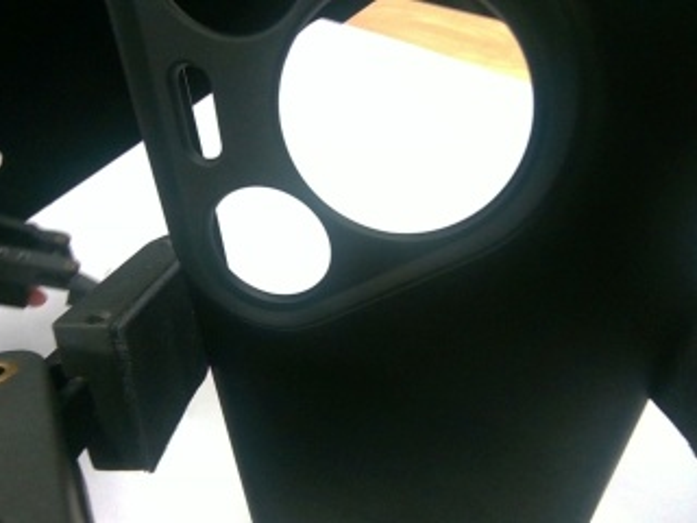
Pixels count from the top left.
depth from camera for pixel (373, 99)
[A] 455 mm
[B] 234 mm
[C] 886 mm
A
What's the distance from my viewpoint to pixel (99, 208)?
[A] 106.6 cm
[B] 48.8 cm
B
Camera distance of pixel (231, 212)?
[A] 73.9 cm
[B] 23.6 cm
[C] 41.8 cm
C
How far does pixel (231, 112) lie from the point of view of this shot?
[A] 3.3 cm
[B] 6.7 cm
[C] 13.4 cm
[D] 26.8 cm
B
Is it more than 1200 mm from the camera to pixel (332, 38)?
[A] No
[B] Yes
A
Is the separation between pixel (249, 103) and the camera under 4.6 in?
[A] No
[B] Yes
B
